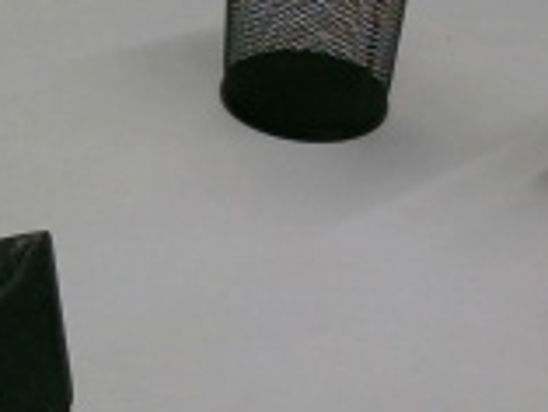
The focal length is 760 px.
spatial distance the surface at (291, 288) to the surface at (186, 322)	4 centimetres
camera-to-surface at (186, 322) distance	26 centimetres
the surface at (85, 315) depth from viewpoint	26 centimetres
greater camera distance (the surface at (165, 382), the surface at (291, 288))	The surface at (291, 288)
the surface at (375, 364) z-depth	25 centimetres
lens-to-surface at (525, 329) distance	26 centimetres
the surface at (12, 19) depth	43 centimetres
